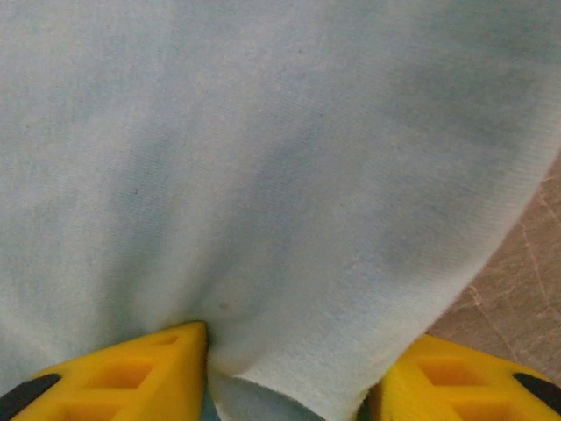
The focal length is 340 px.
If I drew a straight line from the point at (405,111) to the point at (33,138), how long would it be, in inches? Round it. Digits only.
4

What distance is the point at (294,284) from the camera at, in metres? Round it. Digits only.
0.08

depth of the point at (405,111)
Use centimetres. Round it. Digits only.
8

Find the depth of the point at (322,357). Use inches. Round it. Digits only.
3

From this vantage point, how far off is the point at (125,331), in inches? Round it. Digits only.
4

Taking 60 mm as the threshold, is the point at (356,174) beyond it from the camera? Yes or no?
Yes

